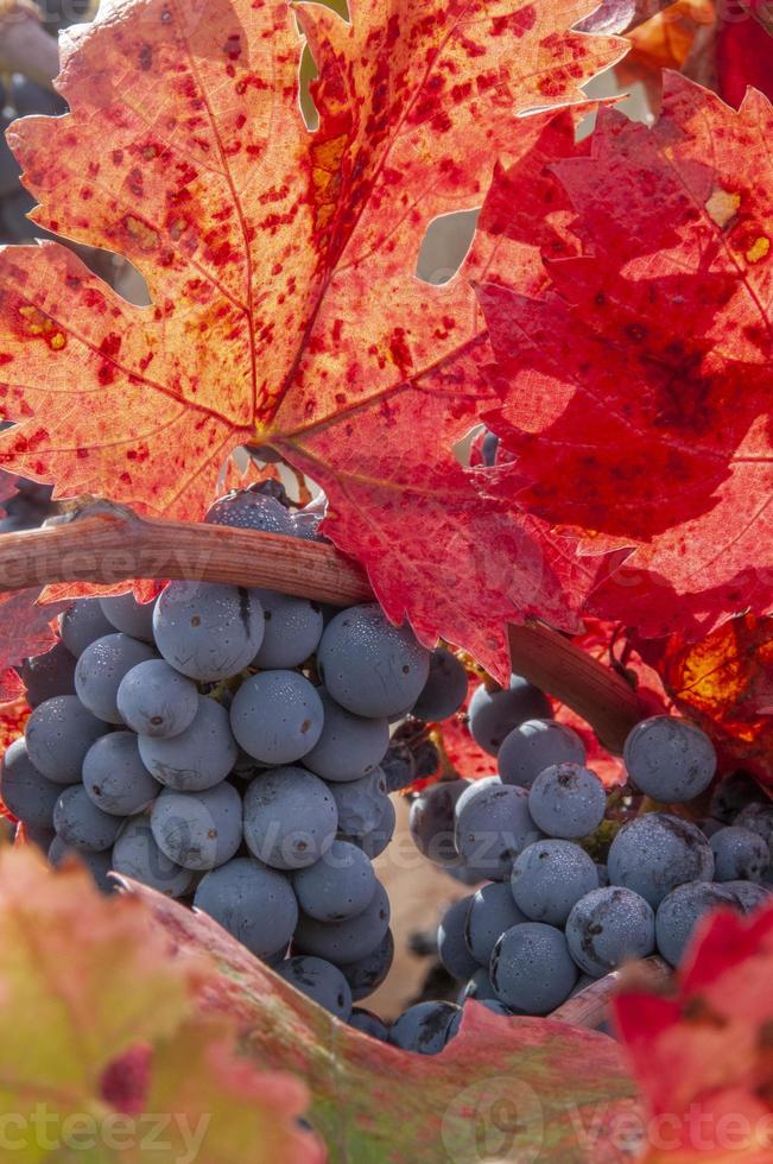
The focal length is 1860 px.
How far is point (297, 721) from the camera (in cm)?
22.7
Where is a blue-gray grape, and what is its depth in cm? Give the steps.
Location: (372, 663)
Opposite edges: (330, 621), (413, 703)
Size in the image = √((413 − 330)² + (703 − 621)²) = 117 px
True size ≈ 1.4 cm
Distance from the camera = focal length × true size / size in the image = 1860 × 1.4 / 117 = 22.3 cm
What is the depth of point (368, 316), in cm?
24.3
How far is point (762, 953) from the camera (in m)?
0.15
